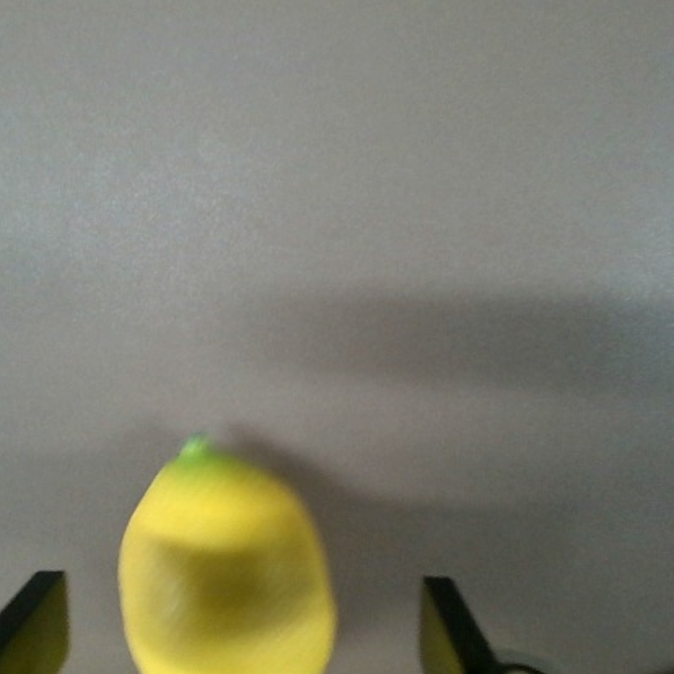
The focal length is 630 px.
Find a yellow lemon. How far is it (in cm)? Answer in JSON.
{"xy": [230, 616], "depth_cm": 17.4}
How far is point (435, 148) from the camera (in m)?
0.211
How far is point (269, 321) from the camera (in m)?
0.224
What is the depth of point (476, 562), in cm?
23.2
